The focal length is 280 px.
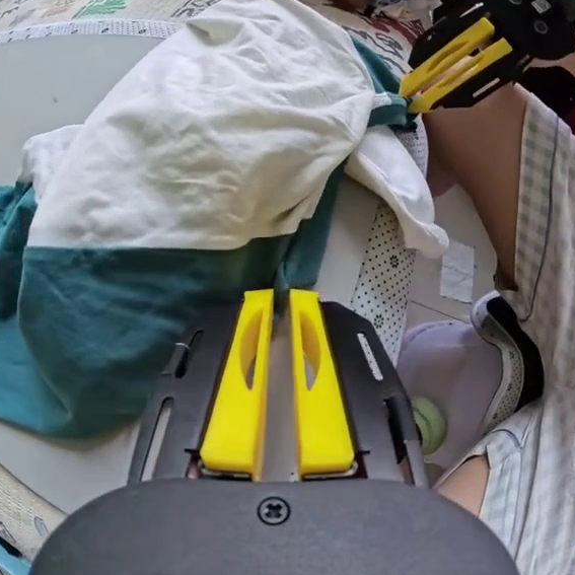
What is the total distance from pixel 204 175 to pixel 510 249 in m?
0.359

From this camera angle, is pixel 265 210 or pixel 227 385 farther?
pixel 265 210

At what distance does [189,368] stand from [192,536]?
0.050 meters

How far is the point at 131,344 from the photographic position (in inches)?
5.36

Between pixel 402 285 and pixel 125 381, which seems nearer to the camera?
pixel 125 381

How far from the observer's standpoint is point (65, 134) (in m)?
0.179

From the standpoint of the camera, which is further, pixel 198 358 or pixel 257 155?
pixel 257 155

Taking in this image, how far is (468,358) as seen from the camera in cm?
43.1

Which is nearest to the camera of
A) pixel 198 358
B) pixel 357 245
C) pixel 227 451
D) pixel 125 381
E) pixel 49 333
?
pixel 227 451

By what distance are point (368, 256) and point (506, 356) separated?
0.284 m

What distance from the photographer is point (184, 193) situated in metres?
0.135

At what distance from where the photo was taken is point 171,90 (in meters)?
0.137

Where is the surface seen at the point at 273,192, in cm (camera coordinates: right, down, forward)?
(-0.8, -5.4, 15.6)

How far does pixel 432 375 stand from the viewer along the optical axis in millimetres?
508

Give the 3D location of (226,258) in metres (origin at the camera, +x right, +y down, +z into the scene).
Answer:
(-0.033, -0.016, 0.152)

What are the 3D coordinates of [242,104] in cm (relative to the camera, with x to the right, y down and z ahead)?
(-2.5, -10.4, 14.2)

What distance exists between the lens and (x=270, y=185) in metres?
0.153

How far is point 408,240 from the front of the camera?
21.4cm

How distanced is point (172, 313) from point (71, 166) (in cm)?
10.2

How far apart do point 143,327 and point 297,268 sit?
0.100 meters

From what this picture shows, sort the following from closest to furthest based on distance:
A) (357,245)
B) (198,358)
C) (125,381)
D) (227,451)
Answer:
(227,451) < (198,358) < (125,381) < (357,245)

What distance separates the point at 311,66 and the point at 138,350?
0.762 ft

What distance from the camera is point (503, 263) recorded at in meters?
0.316
